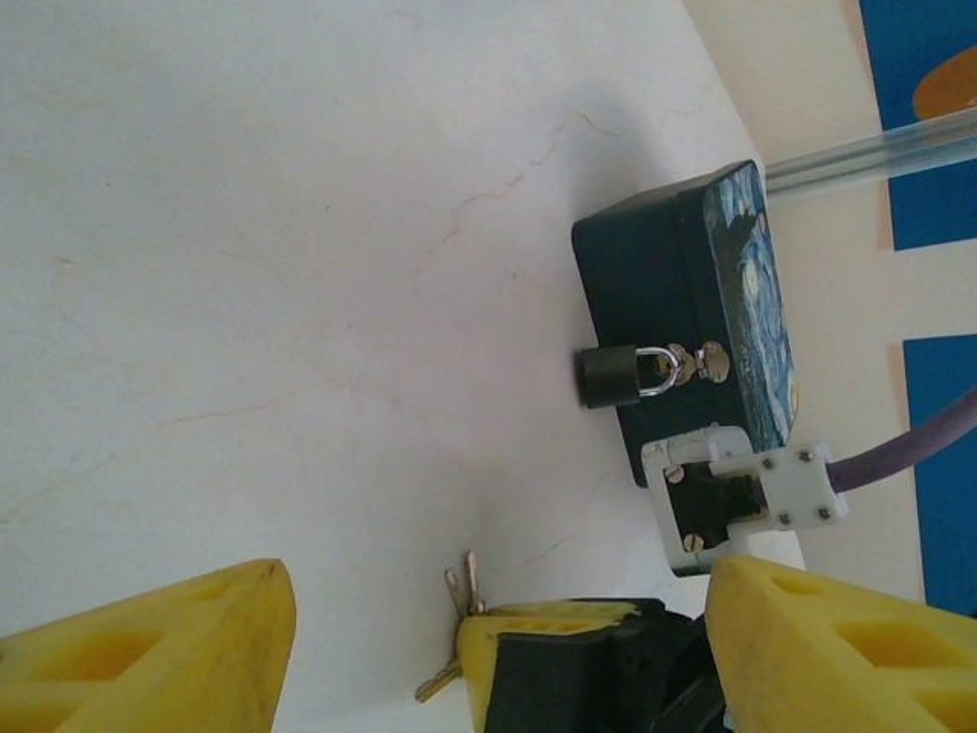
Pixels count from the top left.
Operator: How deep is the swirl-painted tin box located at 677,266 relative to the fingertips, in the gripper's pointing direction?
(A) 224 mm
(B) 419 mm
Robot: A
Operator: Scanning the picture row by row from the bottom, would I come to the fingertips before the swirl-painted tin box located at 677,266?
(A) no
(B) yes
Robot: B
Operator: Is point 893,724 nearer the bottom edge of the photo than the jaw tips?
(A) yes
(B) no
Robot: A
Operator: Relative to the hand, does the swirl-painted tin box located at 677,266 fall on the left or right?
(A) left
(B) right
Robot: B
